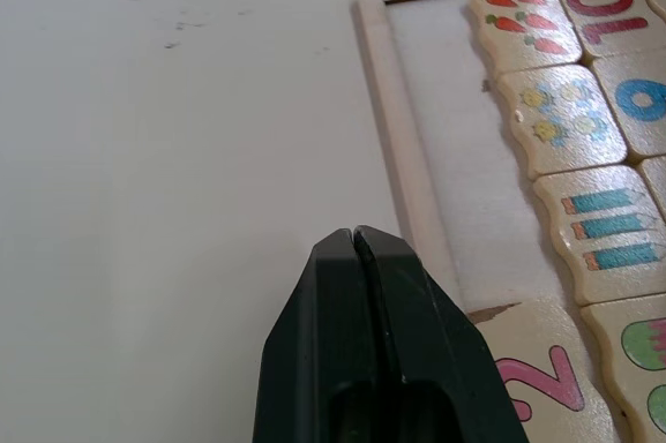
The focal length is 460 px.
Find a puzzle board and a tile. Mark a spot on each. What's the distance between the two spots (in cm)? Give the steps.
Puzzle board: pixel (474, 218), depth ≈ 12.9 cm
Tile: pixel (613, 239), depth ≈ 11.9 cm
Difference across the image ≈ 3.4 cm
Depth difference = 12.9 - 11.9 = 1.0 cm
Total distance = √(difference across the image² + depth difference²) = √(3.4² + 1.0²) = 3.5 cm
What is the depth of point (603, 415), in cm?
10.4
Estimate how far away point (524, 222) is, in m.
0.13
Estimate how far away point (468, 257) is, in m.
0.12
